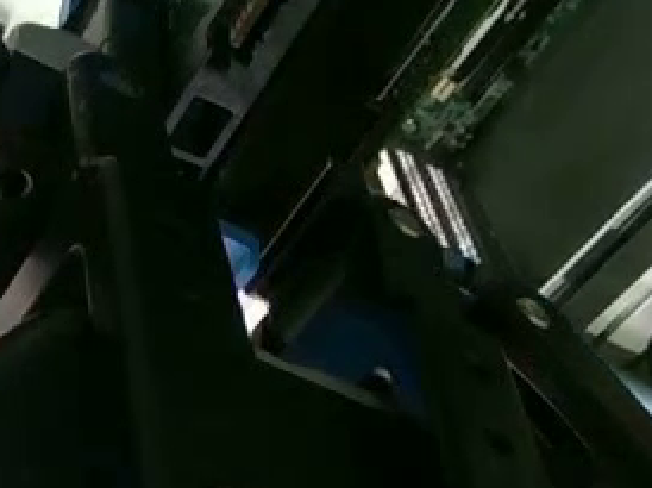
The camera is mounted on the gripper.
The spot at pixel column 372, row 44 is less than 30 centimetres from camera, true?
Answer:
yes
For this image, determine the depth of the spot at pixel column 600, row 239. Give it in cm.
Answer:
Close to 42.2 centimetres.
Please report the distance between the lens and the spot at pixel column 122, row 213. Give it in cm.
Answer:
The spot at pixel column 122, row 213 sits about 8.7 centimetres away.
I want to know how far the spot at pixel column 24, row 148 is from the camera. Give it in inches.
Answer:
Close to 4.2 inches.
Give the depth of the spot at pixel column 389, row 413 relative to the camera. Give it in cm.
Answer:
Estimated at 9.6 centimetres.
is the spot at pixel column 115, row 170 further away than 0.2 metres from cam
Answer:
no
